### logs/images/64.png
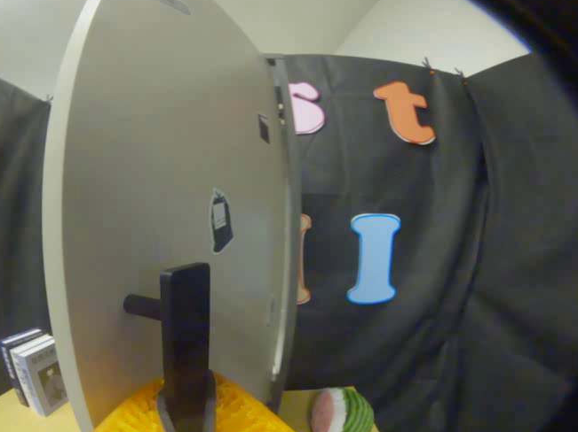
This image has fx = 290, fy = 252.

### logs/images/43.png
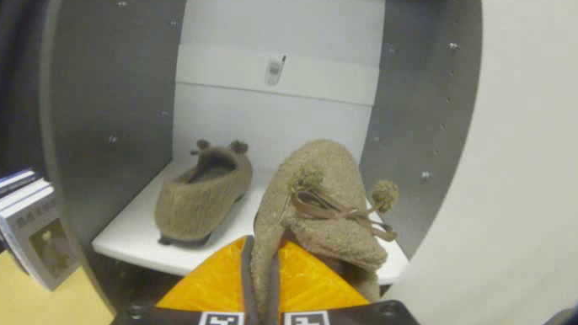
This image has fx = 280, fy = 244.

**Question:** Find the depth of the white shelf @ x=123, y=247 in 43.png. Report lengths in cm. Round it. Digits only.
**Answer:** 23

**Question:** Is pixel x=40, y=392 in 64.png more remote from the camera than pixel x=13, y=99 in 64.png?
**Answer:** nope

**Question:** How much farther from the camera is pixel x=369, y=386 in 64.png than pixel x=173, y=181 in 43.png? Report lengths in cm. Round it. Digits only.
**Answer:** 63

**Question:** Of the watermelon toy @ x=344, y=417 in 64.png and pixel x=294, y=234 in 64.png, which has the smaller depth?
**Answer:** pixel x=294, y=234 in 64.png

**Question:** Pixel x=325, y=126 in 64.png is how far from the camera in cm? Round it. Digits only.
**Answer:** 88

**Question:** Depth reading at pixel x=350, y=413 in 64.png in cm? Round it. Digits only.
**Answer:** 57

